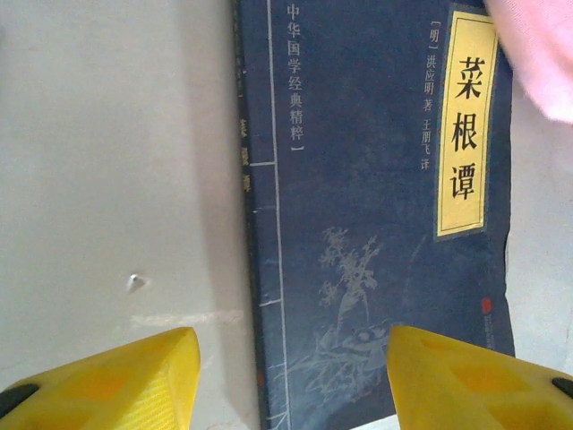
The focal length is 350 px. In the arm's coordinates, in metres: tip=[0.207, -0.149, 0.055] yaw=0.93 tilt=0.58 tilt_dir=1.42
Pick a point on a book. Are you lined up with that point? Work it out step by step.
Book: pixel (374, 103)
Where the gripper would land: (240, 296)
Offset right in the picture ≈ 0.051 m
Offset up in the picture ≈ 0.067 m
Picture right, in the arm's axes = (cos(yaw), sin(yaw)) = (cos(0.93), sin(0.93)) = (0.598, 0.802)
Picture up, in the arm's axes = (-sin(yaw), cos(yaw)) = (-0.802, 0.598)
Move = offset right × picture right + offset up × picture up = 0.051 × (0.598, 0.802) + 0.067 × (-0.802, 0.598) = (-0.023, 0.081) m
Target = tip + move = (0.207, -0.149) + (-0.023, 0.081) = (0.184, -0.068) m
Distance to move = √((-0.023)² + 0.081²) = 0.084 m
Lined up (within 0.02 m)? 0.084 ≥ 0.02, so no
